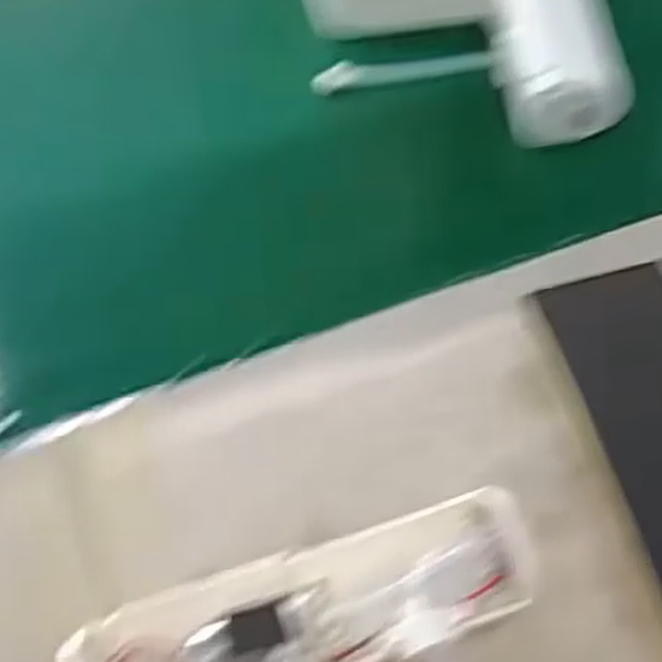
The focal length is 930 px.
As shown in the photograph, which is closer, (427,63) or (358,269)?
(427,63)

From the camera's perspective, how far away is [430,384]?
0.523 m

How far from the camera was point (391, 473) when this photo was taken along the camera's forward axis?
502 millimetres

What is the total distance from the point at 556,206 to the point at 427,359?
301 mm

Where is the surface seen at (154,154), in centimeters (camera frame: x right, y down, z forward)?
(-13.1, -13.1, 74.5)

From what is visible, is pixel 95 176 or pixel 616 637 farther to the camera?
pixel 95 176

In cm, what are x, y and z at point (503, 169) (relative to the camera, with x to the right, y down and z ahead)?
(14.3, -13.2, 77.0)

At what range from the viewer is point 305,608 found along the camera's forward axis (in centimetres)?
42.1

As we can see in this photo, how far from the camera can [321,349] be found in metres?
0.543

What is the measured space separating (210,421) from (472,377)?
0.148 m

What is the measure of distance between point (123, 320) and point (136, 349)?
2.4 centimetres

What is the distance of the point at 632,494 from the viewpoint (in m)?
0.535

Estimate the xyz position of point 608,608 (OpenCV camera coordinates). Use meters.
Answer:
(0.140, 0.140, 0.445)

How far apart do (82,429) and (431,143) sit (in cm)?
39.4

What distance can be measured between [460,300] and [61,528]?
24.9cm

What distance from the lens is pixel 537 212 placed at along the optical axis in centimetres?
77.5

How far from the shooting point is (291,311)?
2.566 ft

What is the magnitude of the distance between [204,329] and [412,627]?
392mm

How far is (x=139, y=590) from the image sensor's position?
1.556 ft

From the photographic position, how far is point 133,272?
2.440 feet

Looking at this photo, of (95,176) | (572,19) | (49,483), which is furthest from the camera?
(95,176)

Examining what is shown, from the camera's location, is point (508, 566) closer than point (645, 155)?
Yes

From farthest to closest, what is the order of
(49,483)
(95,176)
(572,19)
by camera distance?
(95,176)
(572,19)
(49,483)
